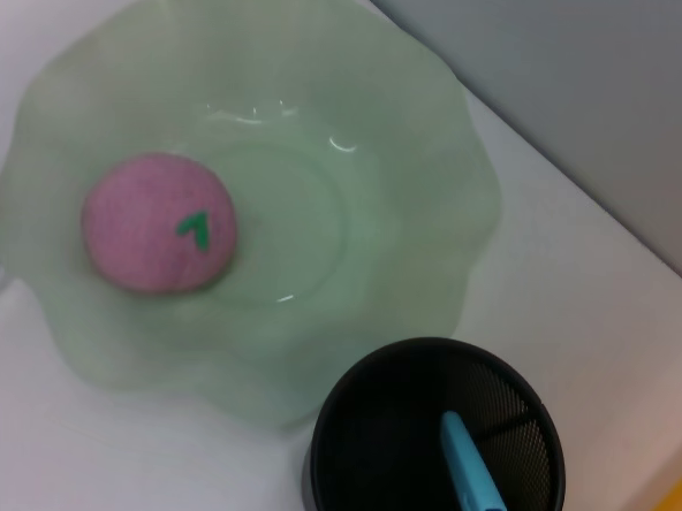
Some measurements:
Less than 600 millimeters from the camera: is that where the spot at (195,241) is? Answer yes or no.
yes
Need to know if the spot at (158,464) is further from the camera than the spot at (373,368). Answer yes or no.
yes
i need the depth for the spot at (60,264)
Give it in millimetres. Number only.
300
Camera-to-spot at (160,69) range? Give it in millimetres. Number only.
349
How far does the camera sit from the spot at (282,334)? Give it in millimetres. Number only.
339
